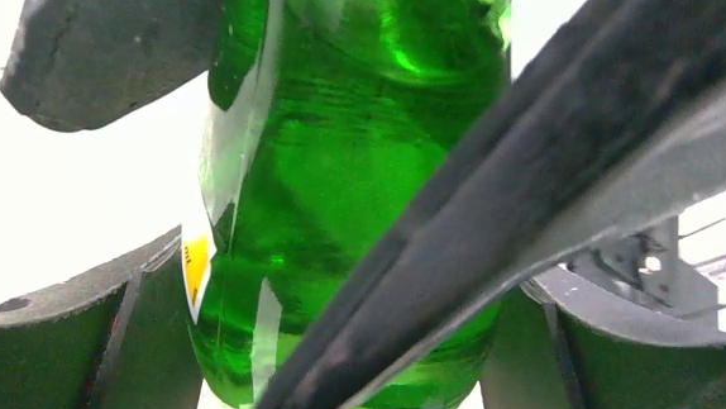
distance camera to the green bottle (centimetres):
6.4
